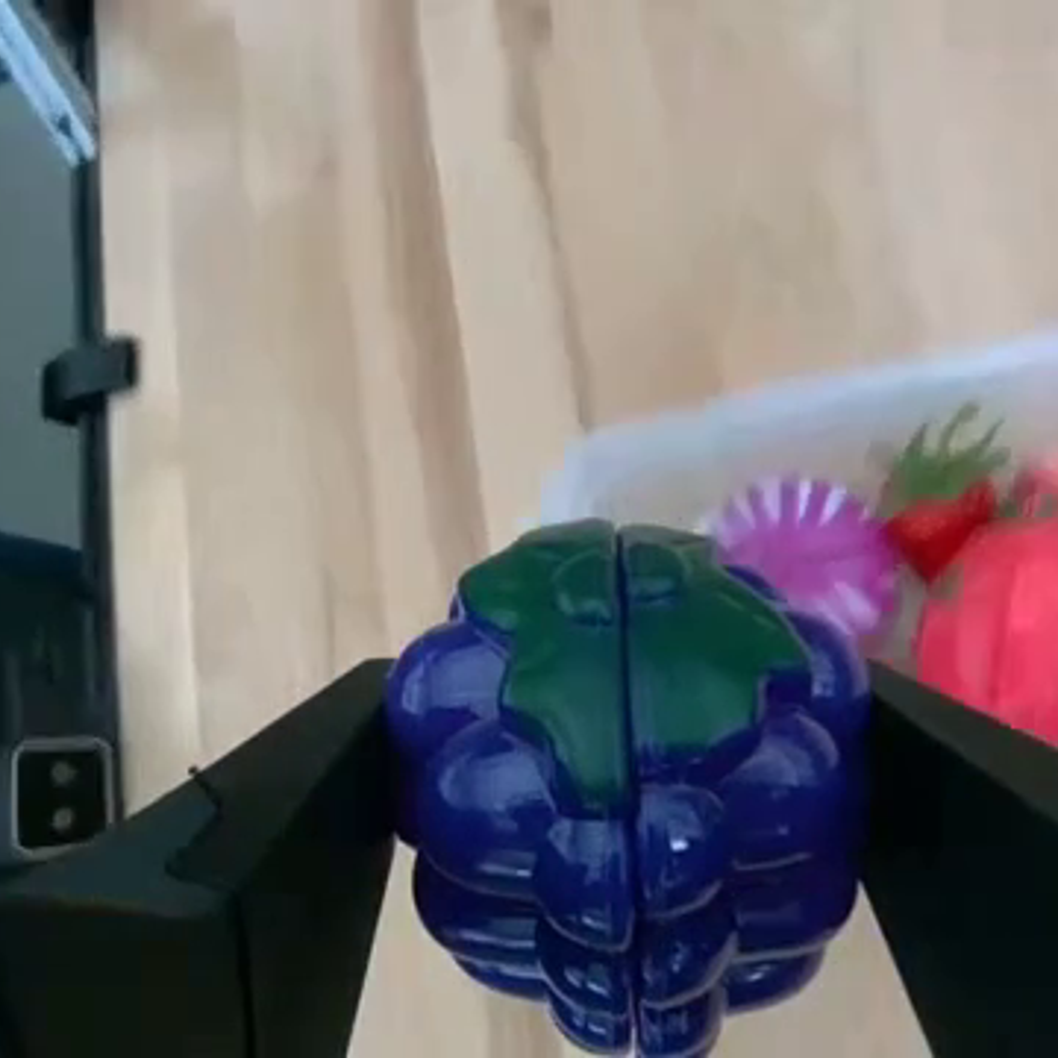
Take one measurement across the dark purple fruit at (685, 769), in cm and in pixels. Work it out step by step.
Physical size ≈ 4.2 cm
Edges: (401, 769), (865, 769)
Apparent size = 865 - 401 = 464 px
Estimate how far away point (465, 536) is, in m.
0.348
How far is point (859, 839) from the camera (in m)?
0.088
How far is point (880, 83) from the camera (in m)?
0.310
